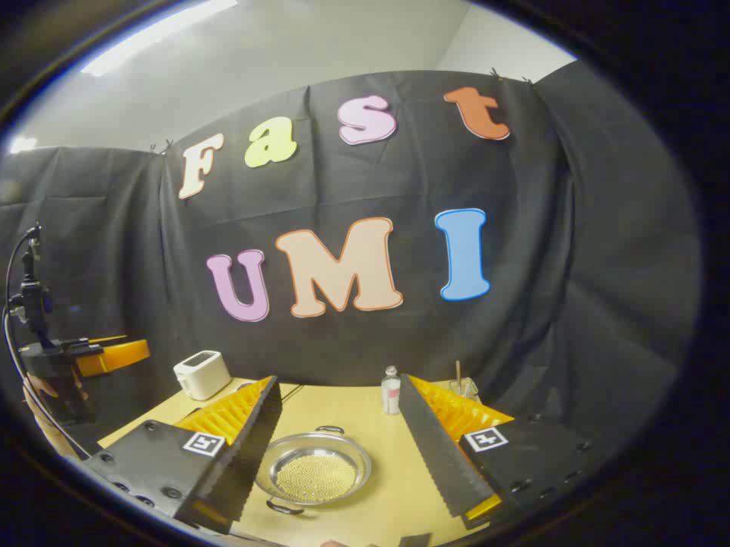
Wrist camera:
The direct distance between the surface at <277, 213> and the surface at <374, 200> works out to 331mm.
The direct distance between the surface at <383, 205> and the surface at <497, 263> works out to 409mm.
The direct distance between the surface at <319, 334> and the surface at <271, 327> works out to 193mm.
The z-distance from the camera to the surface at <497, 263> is 689mm.
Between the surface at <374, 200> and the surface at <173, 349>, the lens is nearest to the surface at <374, 200>.
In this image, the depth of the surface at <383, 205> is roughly 715mm.
